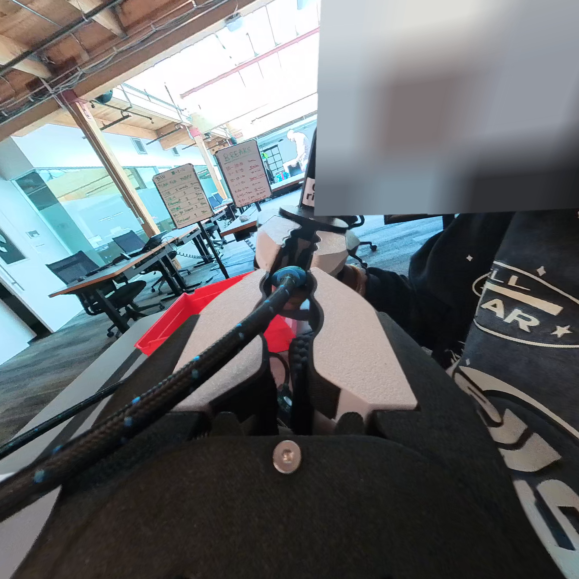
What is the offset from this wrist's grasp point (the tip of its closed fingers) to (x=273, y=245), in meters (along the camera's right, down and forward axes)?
(-0.010, -0.019, 0.019)

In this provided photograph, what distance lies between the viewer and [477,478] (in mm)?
49

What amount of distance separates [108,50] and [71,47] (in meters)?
0.561

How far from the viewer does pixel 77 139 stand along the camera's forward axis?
195.90 inches

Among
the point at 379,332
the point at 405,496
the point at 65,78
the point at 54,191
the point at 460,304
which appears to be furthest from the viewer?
the point at 54,191

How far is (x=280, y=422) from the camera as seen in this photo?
32.7 cm

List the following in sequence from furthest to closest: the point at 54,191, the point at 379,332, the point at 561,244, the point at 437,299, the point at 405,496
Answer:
the point at 54,191, the point at 437,299, the point at 561,244, the point at 379,332, the point at 405,496

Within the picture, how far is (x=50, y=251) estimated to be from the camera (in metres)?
4.554

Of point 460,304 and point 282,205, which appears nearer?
point 282,205

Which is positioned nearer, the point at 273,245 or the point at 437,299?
the point at 273,245

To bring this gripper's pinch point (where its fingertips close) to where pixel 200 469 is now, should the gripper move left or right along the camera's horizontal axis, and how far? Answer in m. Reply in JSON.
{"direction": "left", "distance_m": 0.017}

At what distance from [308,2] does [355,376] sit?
4360mm

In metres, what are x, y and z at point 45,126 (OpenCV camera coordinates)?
(-4.469, -2.986, 4.458)

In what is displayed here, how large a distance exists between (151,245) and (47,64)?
330.9cm

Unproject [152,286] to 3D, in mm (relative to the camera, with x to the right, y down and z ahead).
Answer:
(-2303, -43, 4091)

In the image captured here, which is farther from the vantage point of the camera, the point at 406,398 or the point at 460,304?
the point at 460,304

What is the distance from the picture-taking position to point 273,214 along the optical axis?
0.230 metres

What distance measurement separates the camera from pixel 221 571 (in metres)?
0.037

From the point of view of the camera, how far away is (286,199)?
2727 mm

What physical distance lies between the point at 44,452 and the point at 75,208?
5935 millimetres

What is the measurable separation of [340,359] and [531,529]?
4.7 cm

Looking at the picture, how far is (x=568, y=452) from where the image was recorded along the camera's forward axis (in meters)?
0.155

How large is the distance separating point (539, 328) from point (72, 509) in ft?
0.910

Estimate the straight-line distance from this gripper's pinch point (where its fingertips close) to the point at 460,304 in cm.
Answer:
27.3

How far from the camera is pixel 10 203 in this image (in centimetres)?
417.8

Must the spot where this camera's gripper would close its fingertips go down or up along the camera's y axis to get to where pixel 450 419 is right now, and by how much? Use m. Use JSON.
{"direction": "down", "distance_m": 0.041}

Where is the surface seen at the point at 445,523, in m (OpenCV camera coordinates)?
(0.026, 0.039, 0.041)
